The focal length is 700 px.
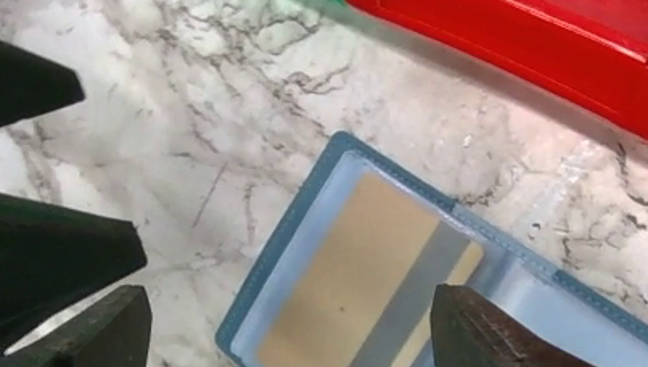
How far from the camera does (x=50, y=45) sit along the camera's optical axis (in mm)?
371

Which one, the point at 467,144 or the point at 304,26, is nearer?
the point at 467,144

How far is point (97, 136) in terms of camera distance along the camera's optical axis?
1.129 ft

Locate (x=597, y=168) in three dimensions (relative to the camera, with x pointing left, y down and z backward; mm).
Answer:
(-90, -5, -230)

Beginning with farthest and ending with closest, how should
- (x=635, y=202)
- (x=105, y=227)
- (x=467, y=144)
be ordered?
(x=467, y=144)
(x=635, y=202)
(x=105, y=227)

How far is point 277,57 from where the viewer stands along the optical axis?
299 mm

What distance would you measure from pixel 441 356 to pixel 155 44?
0.239 m

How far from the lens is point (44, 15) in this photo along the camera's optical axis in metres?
0.377

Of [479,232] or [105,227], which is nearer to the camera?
[105,227]

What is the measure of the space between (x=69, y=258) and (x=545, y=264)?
0.149 metres

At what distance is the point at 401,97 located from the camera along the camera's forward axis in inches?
10.54

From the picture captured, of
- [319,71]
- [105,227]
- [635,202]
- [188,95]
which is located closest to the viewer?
[105,227]

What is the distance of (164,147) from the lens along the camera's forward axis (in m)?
0.322

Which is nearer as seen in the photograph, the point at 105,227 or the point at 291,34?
the point at 105,227

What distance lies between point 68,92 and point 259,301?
0.106 meters

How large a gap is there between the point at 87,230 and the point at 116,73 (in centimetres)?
18.6

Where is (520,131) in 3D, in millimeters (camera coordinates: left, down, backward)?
(-68, -18, -244)

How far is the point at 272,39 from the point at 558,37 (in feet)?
0.449

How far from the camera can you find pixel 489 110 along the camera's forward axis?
0.251 m

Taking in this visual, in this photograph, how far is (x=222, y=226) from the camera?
0.300m

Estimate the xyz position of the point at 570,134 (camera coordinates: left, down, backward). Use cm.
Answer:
(-8.3, -1.6, -23.6)

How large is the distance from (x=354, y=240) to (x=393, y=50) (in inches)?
2.98

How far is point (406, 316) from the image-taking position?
243 millimetres
